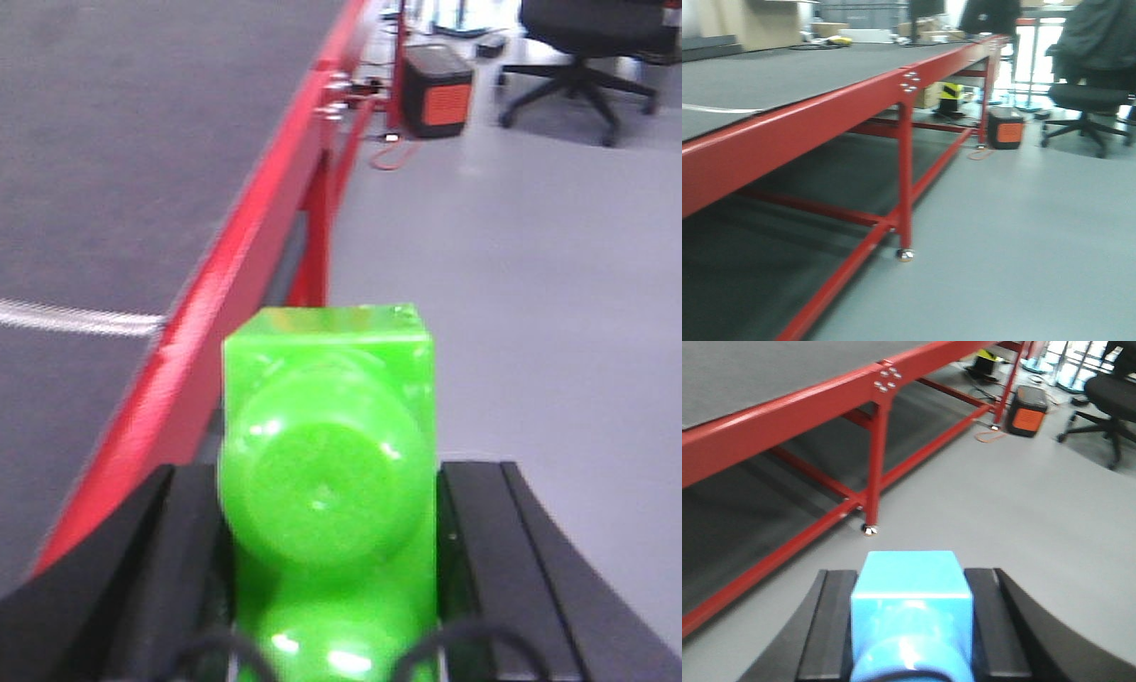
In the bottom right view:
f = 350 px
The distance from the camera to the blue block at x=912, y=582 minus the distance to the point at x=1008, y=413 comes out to -8 feet.
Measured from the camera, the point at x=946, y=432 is 7 feet away.
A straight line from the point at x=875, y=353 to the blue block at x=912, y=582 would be 4 feet long.
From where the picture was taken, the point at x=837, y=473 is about 6 feet away.
